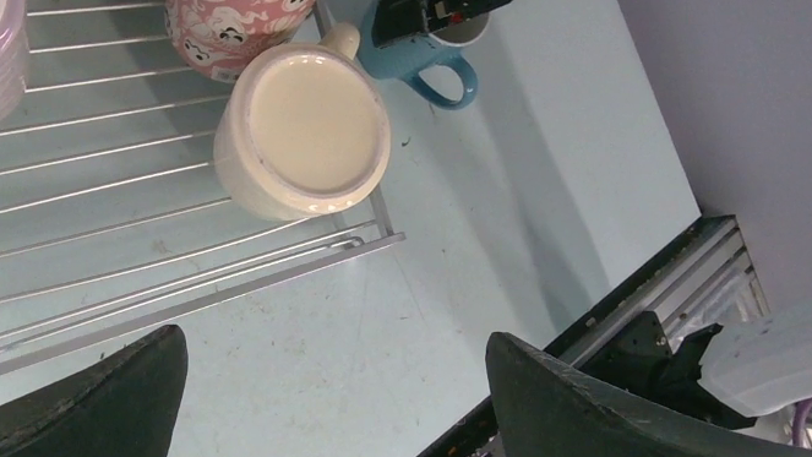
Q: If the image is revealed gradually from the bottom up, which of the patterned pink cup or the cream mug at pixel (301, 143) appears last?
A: The patterned pink cup
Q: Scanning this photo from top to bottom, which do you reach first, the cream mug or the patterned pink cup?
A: The patterned pink cup
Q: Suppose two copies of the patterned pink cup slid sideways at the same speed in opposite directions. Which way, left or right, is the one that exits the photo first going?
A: Left
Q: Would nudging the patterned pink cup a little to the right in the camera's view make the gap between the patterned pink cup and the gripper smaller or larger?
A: Smaller
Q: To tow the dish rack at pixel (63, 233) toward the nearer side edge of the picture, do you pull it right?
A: No
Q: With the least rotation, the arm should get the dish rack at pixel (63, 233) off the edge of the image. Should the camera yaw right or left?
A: Right
